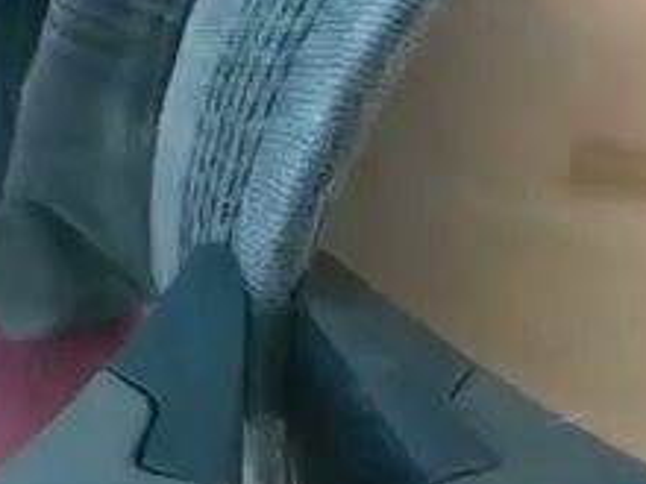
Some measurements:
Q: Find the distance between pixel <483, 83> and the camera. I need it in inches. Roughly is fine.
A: 8 in.
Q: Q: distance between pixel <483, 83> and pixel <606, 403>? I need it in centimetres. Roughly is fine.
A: 7 cm.
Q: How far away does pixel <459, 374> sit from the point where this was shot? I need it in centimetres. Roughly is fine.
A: 8 cm.
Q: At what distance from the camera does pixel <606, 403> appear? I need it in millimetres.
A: 168 mm.
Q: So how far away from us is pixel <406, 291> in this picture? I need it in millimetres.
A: 200 mm.
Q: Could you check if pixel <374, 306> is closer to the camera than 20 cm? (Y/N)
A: Y.
